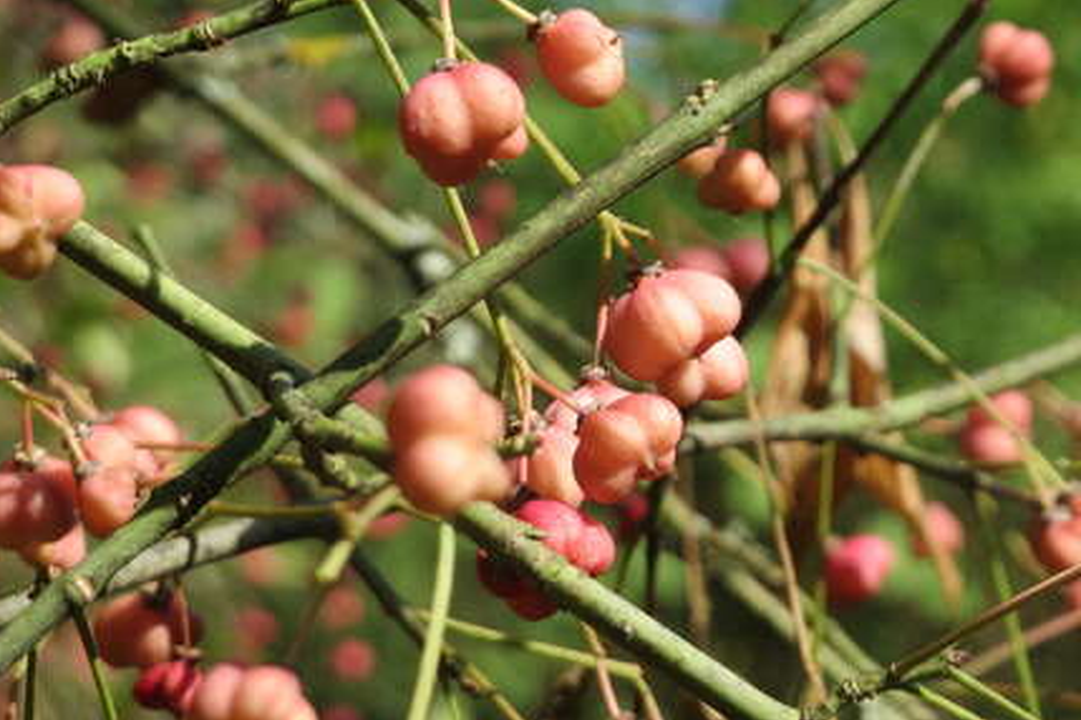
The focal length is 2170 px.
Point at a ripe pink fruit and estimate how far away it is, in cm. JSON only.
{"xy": [462, 122], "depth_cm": 19.7}
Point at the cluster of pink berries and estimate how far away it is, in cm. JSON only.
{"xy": [28, 507], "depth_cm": 22.0}
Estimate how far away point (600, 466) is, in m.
0.205
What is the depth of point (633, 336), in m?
0.211
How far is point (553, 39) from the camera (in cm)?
21.4
